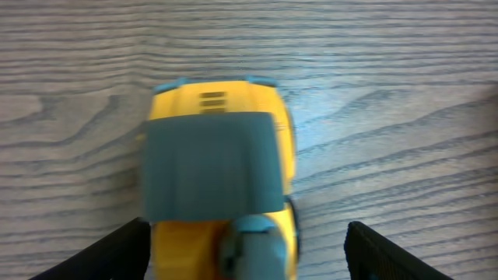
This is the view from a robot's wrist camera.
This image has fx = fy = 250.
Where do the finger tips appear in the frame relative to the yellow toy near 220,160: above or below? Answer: below
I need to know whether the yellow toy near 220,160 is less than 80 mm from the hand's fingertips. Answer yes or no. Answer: yes
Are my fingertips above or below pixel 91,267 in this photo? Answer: above
